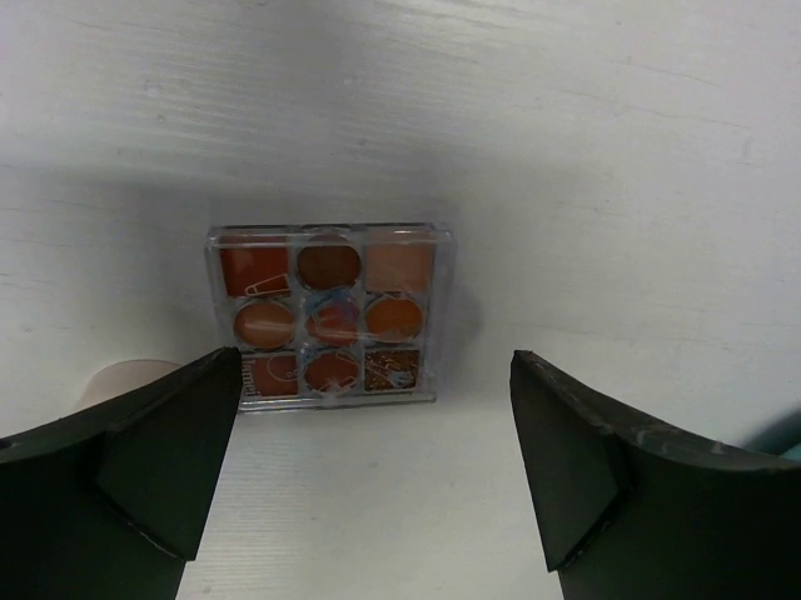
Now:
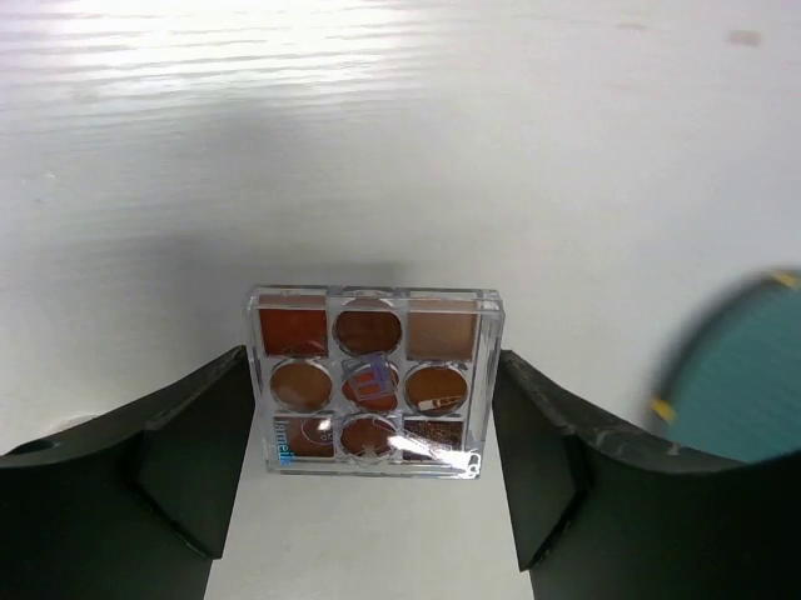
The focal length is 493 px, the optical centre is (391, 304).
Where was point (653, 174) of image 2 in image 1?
out of view
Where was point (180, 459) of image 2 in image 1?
on the gripper
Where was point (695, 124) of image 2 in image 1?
out of view
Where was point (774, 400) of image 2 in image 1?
out of view
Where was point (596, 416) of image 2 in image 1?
on the gripper
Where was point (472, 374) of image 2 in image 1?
moved
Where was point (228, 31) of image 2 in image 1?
out of view
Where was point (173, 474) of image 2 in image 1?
on the gripper
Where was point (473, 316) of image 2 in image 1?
moved
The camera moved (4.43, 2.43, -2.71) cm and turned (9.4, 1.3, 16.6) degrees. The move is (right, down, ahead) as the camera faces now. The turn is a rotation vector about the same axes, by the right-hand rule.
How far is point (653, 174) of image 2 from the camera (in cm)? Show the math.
Same point in image 1: out of view, so can't triangulate
Depth ≈ 21.3 cm
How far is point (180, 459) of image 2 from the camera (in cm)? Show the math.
Same point in image 1: it moves with the camera, so can't triangulate
Depth ≈ 9.2 cm
